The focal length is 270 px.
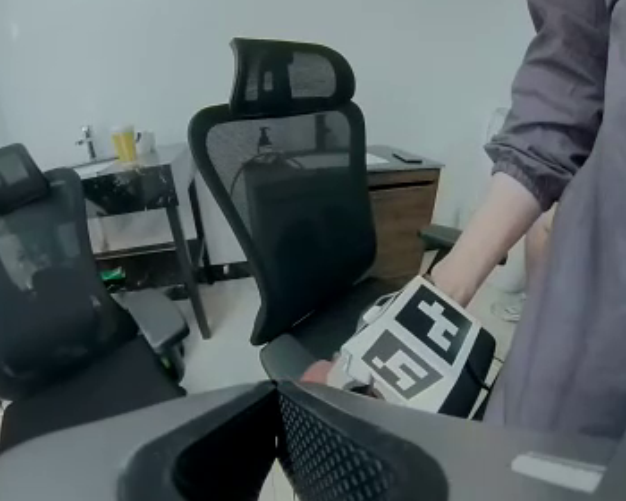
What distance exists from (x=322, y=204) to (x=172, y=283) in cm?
75.3

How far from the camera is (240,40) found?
43.7cm

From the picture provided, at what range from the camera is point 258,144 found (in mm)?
548

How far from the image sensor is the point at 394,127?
1.42 meters

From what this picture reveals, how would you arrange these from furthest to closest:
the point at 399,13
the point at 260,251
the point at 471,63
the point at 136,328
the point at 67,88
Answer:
the point at 471,63, the point at 399,13, the point at 67,88, the point at 136,328, the point at 260,251

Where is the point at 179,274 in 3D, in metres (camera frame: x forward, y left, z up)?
(1.085, 0.578, -0.106)

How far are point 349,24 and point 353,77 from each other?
81.4 cm

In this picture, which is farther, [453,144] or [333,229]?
[453,144]

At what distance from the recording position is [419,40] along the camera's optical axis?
1.21m

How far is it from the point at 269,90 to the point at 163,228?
1050mm

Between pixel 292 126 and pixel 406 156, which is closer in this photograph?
pixel 292 126

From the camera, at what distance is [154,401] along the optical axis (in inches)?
18.81

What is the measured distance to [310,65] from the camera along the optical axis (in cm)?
58.0

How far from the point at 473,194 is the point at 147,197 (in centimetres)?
180.4

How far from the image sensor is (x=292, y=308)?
2.228 feet

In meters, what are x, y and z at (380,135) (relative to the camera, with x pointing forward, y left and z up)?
(1.419, -0.376, 0.630)

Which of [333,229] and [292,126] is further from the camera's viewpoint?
[333,229]

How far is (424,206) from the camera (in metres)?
1.14

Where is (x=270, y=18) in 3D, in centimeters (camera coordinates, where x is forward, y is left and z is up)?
(101.0, 16.3, 107.0)

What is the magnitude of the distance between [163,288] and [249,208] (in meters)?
0.72

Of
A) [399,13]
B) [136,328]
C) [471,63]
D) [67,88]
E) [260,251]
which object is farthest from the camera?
[471,63]

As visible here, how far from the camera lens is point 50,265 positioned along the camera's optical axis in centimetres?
54.4

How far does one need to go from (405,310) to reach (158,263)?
49.06 inches
